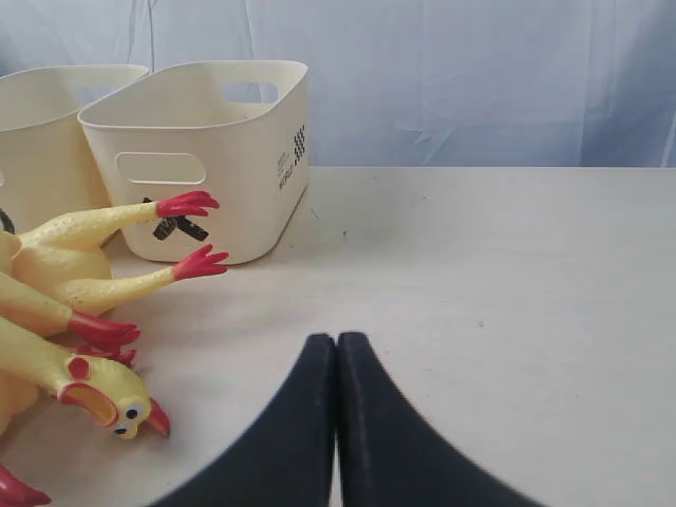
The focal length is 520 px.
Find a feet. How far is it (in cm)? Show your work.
Position in the image: (198, 264)
Edge pixels: (175, 265), (226, 257)
Size in pixels = √((226 - 175)² + (265 - 257)²) = 52 px
Physical size ≈ 3.9 cm
Depth = focal length · physical size / size in pixels = 520 · 3.9 / 52 = 39.0 cm
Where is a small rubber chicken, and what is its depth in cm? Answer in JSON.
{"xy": [57, 282], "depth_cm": 39.3}
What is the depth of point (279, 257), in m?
0.514
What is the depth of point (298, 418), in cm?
8.1
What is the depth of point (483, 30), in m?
0.692
